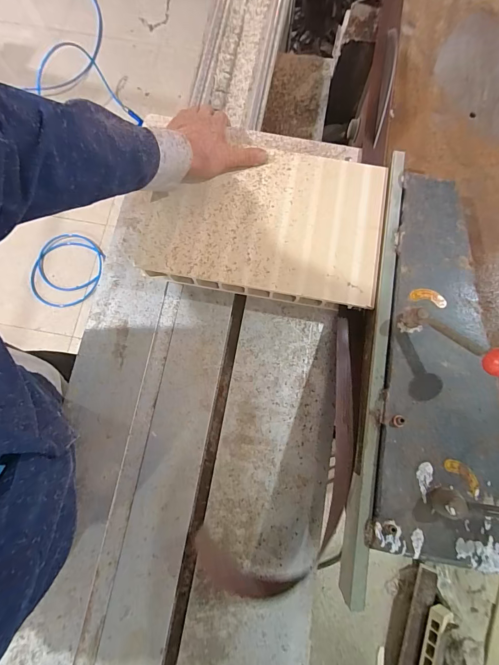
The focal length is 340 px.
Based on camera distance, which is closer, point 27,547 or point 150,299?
point 27,547

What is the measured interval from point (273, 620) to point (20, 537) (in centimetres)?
32.2

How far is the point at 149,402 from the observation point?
47.9 centimetres

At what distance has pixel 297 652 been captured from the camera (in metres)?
0.41

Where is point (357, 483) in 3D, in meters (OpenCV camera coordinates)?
(0.135, 0.190, 0.422)

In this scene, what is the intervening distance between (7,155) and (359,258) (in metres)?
0.41

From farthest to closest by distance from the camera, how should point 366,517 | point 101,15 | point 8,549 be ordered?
1. point 101,15
2. point 366,517
3. point 8,549

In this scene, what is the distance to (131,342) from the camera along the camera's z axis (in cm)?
49.7

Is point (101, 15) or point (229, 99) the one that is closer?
point (229, 99)

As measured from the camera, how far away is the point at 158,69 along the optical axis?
1.70 meters

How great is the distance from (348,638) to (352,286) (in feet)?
4.18

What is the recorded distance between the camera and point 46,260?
1.41 meters

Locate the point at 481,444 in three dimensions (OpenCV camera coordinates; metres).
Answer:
(0.287, 0.138, 0.415)

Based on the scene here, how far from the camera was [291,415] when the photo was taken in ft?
1.56

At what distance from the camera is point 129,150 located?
0.38 meters

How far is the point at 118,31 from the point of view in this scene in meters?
1.68

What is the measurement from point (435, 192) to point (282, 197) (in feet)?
0.74

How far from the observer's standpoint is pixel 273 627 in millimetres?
419

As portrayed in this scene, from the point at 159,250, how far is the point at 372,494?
0.42m

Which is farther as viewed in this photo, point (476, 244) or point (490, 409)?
point (476, 244)

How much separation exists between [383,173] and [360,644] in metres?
1.41

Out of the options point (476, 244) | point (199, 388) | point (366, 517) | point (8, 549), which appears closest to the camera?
point (8, 549)

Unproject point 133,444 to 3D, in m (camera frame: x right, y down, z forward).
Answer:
(-0.161, 0.155, 0.468)
